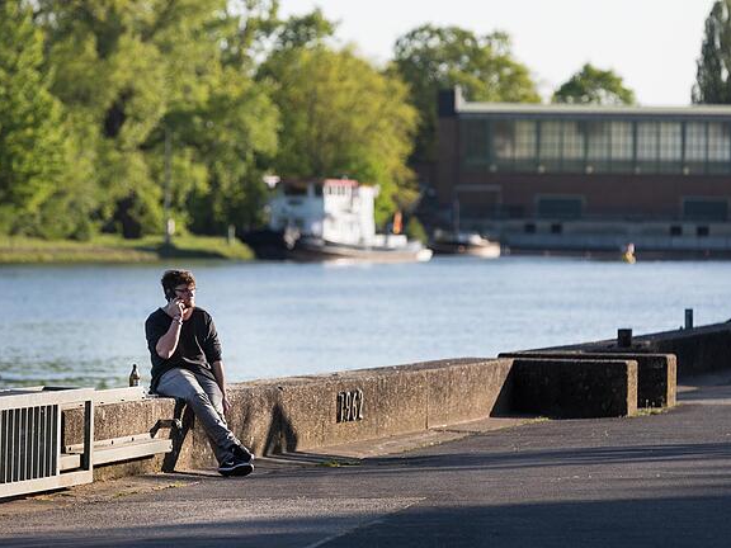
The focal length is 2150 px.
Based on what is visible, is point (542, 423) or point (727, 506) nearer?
point (727, 506)

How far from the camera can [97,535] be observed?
12.2m

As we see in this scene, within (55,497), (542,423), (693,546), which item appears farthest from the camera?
(542,423)

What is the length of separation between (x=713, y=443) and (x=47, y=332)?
1845 inches

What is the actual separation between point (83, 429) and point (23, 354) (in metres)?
40.3

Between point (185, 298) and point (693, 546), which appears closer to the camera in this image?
point (693, 546)

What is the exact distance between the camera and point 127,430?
1493 cm

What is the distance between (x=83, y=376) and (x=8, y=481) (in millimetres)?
32940

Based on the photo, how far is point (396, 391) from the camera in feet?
63.3

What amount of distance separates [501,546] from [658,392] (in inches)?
441

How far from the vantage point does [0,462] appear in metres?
13.5

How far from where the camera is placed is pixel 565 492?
46.6 feet

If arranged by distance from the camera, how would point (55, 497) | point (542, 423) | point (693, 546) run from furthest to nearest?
1. point (542, 423)
2. point (55, 497)
3. point (693, 546)

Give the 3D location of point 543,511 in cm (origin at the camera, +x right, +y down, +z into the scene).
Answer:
(109, 145, 1314)

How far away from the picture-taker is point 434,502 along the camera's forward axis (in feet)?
45.0

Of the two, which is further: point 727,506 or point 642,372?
point 642,372

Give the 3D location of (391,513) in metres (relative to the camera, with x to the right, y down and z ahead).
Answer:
(0.16, 1.47, 13.20)

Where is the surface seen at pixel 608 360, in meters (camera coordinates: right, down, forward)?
(2.46, 0.88, 21.81)

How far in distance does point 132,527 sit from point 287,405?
4.77m

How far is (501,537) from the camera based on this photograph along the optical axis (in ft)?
39.3

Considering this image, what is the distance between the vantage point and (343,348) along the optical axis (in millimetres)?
58029

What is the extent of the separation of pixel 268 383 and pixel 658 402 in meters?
6.53

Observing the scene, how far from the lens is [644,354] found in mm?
23245
